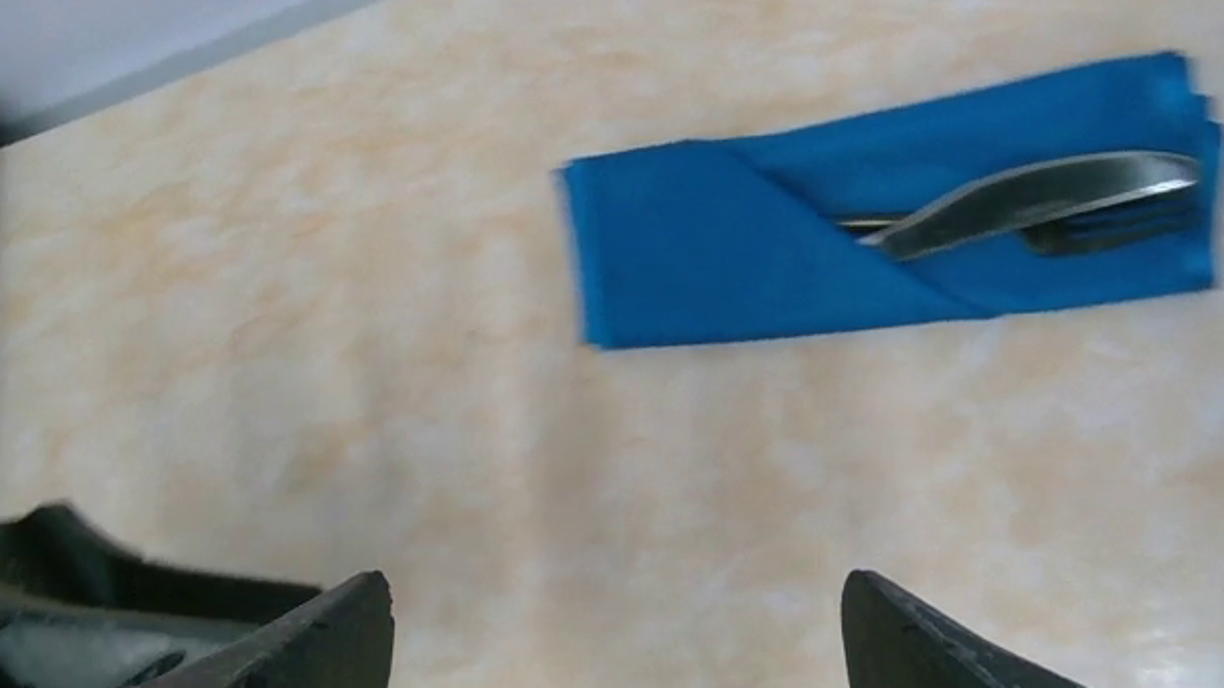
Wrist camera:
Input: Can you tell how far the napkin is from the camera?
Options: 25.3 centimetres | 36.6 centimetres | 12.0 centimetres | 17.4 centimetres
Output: 36.6 centimetres
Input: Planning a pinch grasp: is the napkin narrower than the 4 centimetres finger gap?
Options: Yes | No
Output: No
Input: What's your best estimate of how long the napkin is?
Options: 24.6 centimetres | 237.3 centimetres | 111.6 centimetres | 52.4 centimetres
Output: 24.6 centimetres
